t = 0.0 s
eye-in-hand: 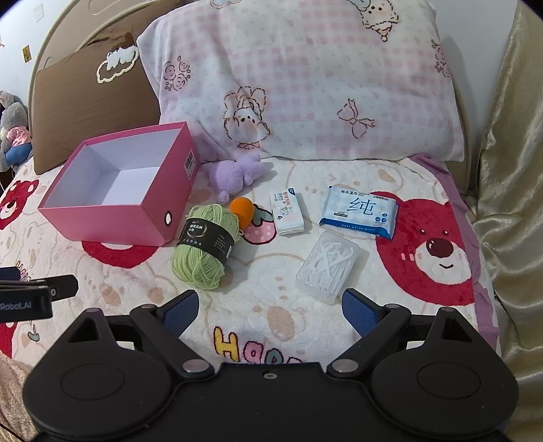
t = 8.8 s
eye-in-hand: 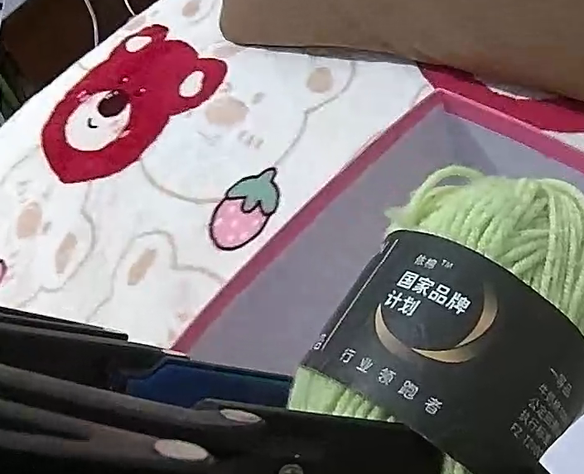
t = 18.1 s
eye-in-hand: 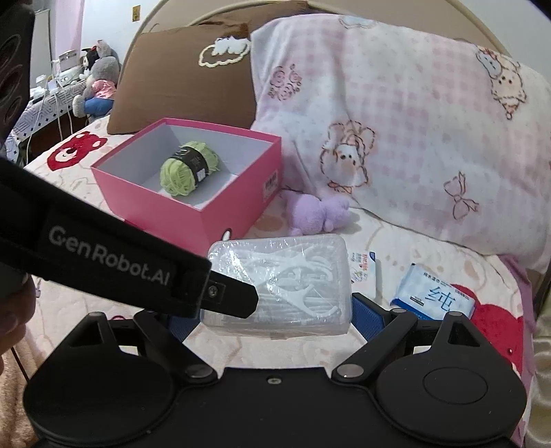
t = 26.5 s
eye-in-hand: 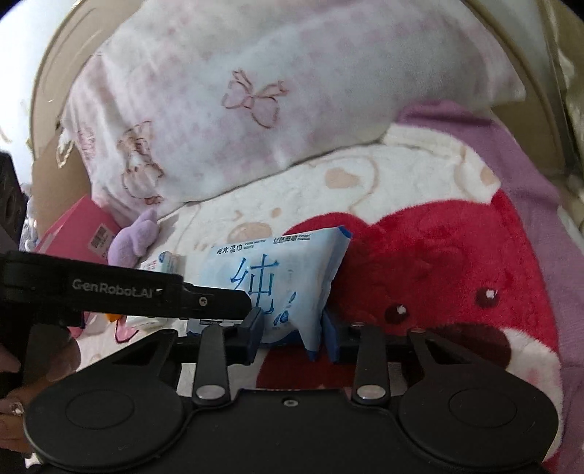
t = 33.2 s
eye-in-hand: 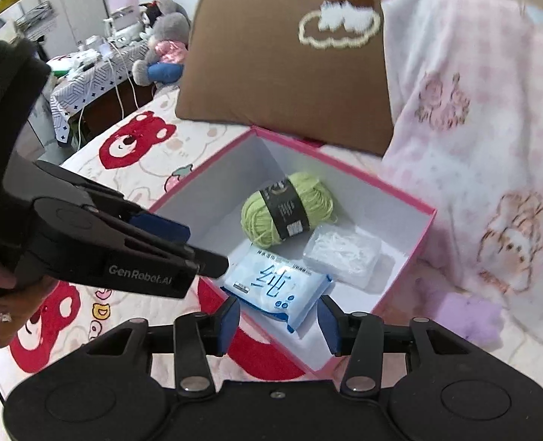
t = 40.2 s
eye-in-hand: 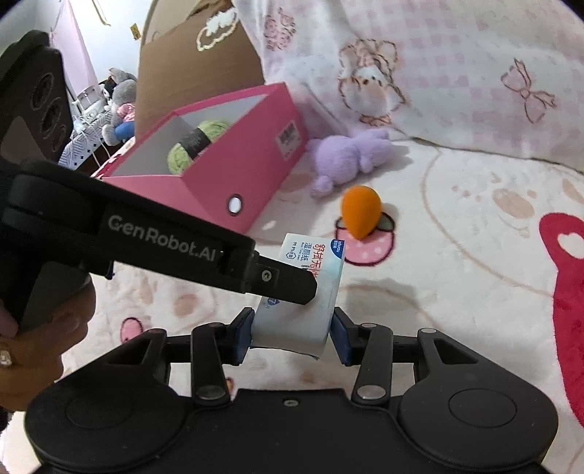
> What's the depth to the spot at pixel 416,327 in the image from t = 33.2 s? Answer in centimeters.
8.1 centimeters
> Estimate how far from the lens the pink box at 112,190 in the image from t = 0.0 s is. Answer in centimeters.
48.6 centimeters
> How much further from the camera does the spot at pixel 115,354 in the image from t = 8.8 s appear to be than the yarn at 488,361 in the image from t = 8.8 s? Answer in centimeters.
3.9 centimeters
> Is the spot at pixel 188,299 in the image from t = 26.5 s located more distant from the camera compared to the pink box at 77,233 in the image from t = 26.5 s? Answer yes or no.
no
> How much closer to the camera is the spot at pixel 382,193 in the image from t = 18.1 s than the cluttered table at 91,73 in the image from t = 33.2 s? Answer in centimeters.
53.6 centimeters
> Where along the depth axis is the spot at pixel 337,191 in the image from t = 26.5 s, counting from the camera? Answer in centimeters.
22.0 centimeters
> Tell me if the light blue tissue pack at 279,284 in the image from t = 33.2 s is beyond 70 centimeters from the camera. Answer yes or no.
no
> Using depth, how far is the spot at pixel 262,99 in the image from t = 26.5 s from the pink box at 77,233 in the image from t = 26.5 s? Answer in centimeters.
33.0 centimeters
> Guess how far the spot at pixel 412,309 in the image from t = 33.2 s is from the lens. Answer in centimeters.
30.0 centimeters
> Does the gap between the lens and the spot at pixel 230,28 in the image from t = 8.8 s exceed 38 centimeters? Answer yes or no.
yes
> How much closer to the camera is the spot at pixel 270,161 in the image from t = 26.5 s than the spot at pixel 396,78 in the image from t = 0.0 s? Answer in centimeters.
8.8 centimeters
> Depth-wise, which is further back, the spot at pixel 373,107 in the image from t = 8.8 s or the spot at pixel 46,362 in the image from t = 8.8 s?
the spot at pixel 373,107 in the image from t = 8.8 s
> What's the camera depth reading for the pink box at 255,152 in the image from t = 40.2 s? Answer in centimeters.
30.3 centimeters
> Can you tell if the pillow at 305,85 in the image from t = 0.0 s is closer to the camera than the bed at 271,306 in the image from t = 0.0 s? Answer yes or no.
no
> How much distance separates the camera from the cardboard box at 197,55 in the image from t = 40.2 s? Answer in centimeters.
49.0 centimeters
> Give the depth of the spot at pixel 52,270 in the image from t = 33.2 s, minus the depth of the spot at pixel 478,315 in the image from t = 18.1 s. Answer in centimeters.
-19.8 centimeters
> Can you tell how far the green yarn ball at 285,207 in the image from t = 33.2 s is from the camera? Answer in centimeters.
35.1 centimeters
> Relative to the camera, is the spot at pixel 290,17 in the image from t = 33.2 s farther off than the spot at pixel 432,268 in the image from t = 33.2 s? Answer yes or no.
yes
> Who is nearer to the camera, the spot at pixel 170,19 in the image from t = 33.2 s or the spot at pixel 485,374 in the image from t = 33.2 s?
the spot at pixel 485,374 in the image from t = 33.2 s
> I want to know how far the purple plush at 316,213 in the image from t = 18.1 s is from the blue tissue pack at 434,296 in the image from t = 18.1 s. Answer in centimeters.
21.0 centimeters
